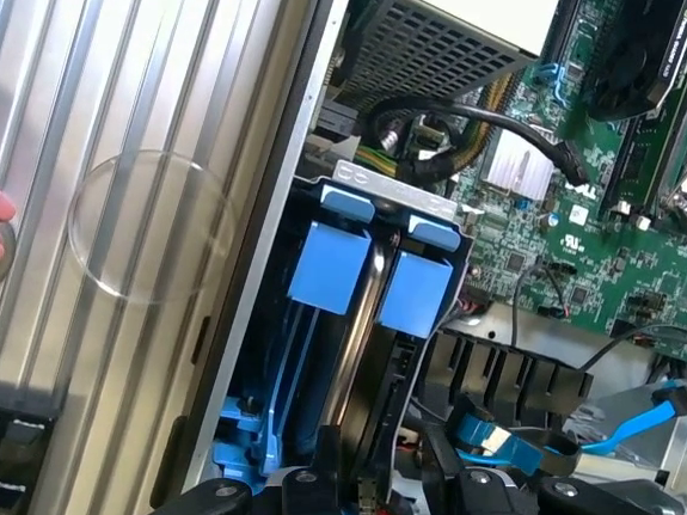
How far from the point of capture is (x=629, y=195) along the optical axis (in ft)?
1.029

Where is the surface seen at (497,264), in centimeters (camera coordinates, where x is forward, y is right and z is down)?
(32.0, 10.5, 0.5)

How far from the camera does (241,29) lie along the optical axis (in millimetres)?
292

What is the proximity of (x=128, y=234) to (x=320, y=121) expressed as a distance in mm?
182

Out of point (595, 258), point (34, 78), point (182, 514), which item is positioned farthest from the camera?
point (595, 258)

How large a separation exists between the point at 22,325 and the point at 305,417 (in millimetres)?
209

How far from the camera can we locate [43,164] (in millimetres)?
276

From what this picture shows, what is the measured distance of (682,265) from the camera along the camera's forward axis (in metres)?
0.355

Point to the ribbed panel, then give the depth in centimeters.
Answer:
[123, 115], 28.2 centimeters

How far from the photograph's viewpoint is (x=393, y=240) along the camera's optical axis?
16.3 cm

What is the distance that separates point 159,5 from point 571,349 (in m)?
0.369

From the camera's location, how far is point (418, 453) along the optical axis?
0.226m

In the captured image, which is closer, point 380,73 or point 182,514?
point 182,514

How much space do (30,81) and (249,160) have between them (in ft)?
0.425

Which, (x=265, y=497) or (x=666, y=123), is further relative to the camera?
(x=666, y=123)

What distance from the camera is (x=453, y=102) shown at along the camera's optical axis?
0.210 m

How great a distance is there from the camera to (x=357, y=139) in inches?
8.05

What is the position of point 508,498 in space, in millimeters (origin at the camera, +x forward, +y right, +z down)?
(90, 32, 47)
